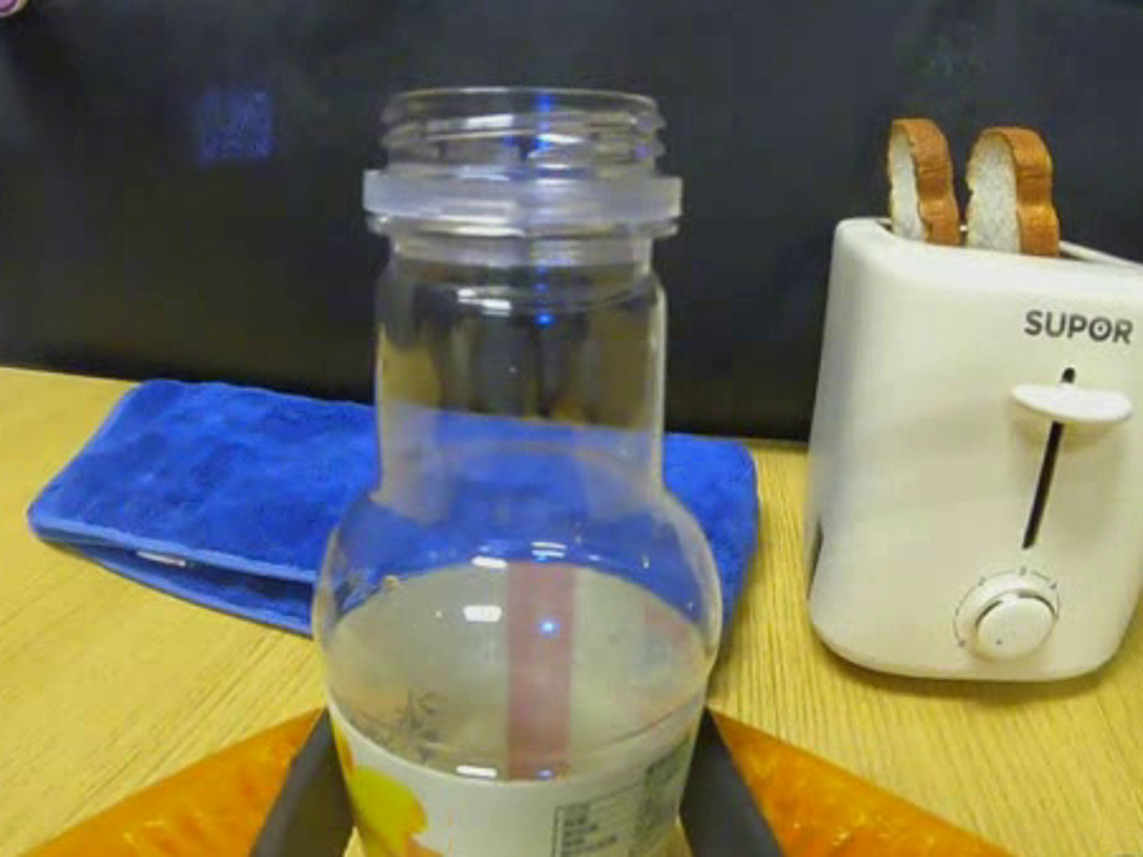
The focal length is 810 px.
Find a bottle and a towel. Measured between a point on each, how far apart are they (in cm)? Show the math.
Bottle: pixel (513, 584), depth ≈ 8.9 cm
Towel: pixel (219, 470), depth ≈ 36.5 cm
Gap in the image plane ≈ 15.0 cm
Depth gap = 36.5 − 8.9 = 27.6 cm
Total distance = √(gap in the image plane² + depth gap²) = √(15.0² + 27.6²) = 31.4 cm
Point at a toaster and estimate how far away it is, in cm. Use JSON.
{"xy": [1007, 356], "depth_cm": 20.3}
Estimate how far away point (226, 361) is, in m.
0.55
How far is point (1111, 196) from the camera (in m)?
0.36
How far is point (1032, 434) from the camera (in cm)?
20.5
